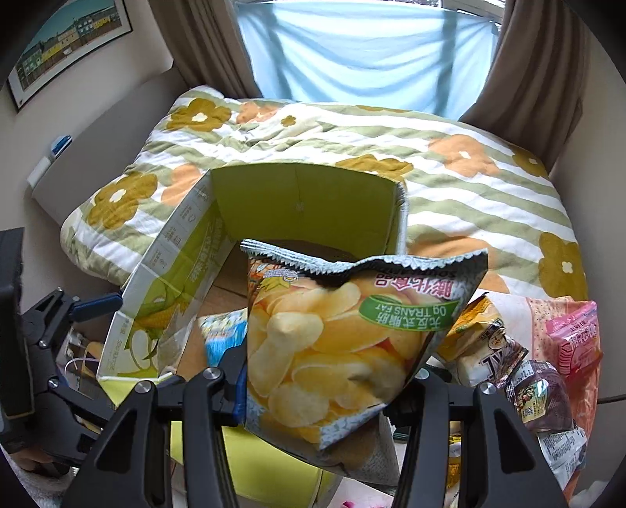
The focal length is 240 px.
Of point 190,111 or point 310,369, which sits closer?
point 310,369

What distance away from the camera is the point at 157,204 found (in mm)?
614

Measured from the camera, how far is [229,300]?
0.302 metres

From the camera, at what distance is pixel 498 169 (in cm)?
60.1

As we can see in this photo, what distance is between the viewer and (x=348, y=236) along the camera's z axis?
28.8 centimetres

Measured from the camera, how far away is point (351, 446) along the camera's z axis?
6.6cm

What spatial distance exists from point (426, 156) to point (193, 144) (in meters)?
0.826

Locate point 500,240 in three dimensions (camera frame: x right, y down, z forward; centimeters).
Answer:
(48.2, -6.8, 47.6)

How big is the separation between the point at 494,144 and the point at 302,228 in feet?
3.064

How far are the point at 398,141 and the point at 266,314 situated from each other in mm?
817

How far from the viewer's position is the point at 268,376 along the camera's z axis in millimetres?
74

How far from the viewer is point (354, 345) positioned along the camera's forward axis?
6.7 cm

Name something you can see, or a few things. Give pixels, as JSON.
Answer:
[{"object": "pink packet", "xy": [579, 336]}]

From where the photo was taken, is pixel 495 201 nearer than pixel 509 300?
No

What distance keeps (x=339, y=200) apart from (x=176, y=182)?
0.672 metres

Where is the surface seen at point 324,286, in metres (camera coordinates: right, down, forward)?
(0.004, 0.007, 0.083)

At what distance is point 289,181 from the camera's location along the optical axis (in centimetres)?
25.7

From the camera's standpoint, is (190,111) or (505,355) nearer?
(505,355)
